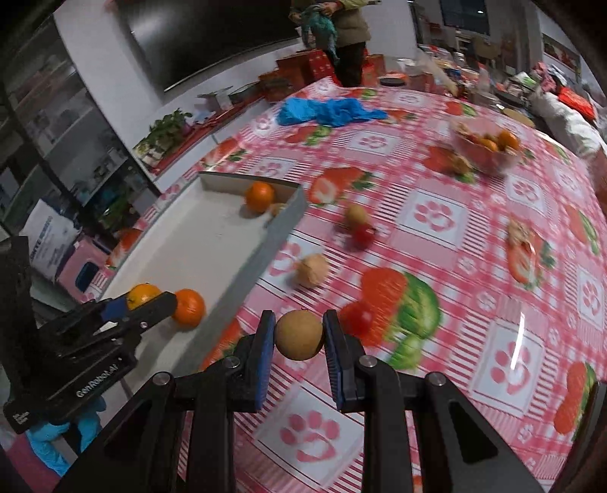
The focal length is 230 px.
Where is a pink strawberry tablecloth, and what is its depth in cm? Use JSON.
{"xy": [436, 212], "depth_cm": 22.2}
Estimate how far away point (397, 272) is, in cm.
19.9
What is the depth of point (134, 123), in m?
1.15
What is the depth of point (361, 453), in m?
0.12
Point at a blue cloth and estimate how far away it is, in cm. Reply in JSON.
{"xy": [326, 110], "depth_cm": 40.5}
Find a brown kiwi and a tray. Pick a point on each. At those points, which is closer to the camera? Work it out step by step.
Brown kiwi: at (299, 334), depth: about 10.0 cm
Tray: at (197, 243), depth: about 29.3 cm
Depths: 10.0 < 29.3
Closer to the camera: brown kiwi
